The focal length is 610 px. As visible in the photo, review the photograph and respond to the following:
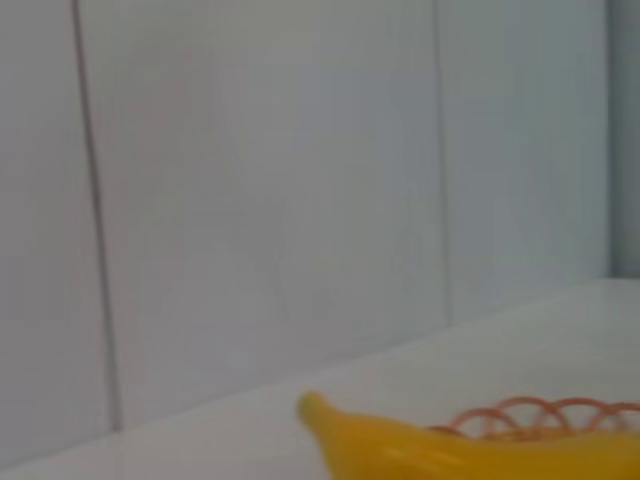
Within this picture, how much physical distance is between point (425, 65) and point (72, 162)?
389 mm

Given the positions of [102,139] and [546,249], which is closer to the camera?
[102,139]

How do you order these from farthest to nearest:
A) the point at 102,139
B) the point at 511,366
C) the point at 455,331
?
the point at 455,331, the point at 511,366, the point at 102,139

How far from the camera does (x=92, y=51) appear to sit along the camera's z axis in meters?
0.457

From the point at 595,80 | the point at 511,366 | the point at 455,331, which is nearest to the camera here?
the point at 511,366

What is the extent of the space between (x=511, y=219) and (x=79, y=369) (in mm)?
548

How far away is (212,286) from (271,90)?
18.4cm

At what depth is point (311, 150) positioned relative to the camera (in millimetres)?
584

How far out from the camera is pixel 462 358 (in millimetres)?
608

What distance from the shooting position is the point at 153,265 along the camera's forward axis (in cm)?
49.8

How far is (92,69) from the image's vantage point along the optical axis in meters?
0.457

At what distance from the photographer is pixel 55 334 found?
45.7cm

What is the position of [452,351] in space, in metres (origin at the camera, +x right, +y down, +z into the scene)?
(0.144, 0.113, 0.633)

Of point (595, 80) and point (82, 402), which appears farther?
point (595, 80)

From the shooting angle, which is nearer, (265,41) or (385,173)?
(265,41)

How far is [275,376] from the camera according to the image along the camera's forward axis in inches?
22.90

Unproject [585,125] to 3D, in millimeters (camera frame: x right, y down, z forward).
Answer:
(382, -165, 863)

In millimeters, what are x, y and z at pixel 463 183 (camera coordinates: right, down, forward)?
(177, -70, 719)

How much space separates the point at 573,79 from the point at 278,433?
0.644 m

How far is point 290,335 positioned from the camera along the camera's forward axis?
589 mm

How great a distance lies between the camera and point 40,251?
44.5 cm

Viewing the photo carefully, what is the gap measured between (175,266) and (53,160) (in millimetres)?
126

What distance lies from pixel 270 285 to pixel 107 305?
15.1cm
